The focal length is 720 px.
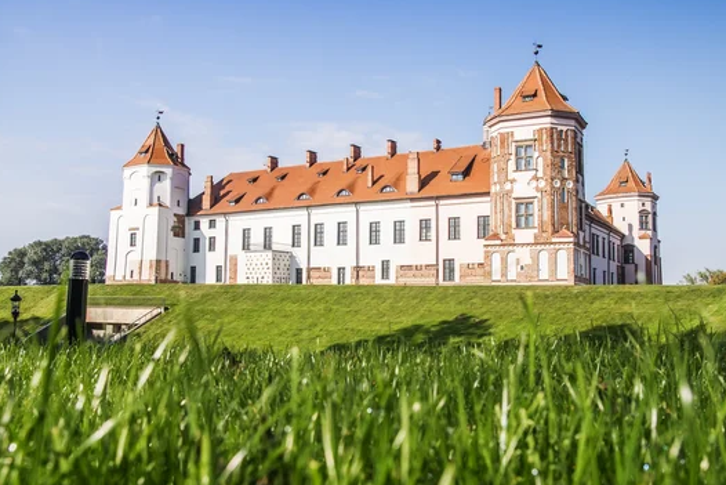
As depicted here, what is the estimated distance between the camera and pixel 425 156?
2150 inches

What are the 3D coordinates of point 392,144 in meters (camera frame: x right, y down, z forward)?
(2.37, -7.82, 57.09)

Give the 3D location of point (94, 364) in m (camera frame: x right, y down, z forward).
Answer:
(-1.78, 0.81, 4.77)

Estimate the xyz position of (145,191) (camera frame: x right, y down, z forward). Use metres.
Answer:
(-17.51, -4.12, 57.65)

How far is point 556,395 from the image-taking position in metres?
2.94

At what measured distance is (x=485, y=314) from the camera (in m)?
27.2

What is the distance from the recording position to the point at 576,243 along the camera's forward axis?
42.2 meters

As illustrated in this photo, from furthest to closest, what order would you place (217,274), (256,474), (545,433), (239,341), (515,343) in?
(217,274) → (239,341) → (515,343) → (545,433) → (256,474)

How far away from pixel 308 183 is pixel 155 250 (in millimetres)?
13327

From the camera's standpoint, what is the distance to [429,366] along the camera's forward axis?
432 cm

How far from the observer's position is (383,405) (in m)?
2.02

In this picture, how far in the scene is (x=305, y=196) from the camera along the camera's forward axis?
5646 centimetres

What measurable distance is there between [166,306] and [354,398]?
32767 millimetres

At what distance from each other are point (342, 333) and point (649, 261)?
166 ft

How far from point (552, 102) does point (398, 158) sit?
15.5 m

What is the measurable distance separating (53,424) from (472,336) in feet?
74.1

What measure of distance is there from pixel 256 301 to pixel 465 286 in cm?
996

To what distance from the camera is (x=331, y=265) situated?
54.2 metres

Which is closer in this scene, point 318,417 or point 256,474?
point 256,474

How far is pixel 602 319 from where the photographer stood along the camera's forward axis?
2513cm

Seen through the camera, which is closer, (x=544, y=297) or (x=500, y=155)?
(x=544, y=297)

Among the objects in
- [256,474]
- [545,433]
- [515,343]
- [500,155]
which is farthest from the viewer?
[500,155]

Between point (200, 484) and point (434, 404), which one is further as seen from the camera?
point (434, 404)
